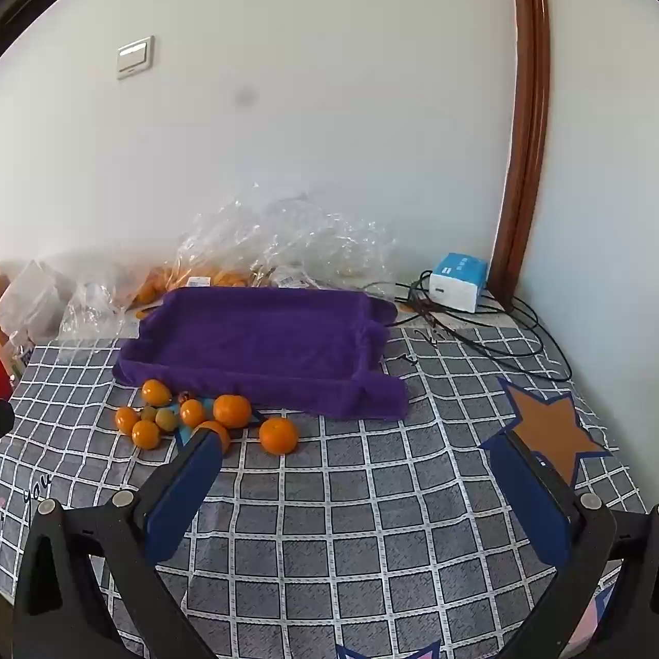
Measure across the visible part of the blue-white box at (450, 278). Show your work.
Physical size ≈ 9.2 cm
Edge pixels: (432, 272), (482, 289)
Apparent size = sqrt((482 - 432)^2 + (289 - 272)^2) = 53 px
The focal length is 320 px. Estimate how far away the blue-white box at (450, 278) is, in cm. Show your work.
Depth = focal length * physical size / apparent size = 320 * 9.2 / 53 = 55.5 cm
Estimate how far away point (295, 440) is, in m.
0.299
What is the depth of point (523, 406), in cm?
35.7
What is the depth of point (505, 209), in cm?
59.4
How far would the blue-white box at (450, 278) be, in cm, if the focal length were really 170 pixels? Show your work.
Depth = focal length * physical size / apparent size = 170 * 9.2 / 53 = 29.5 cm
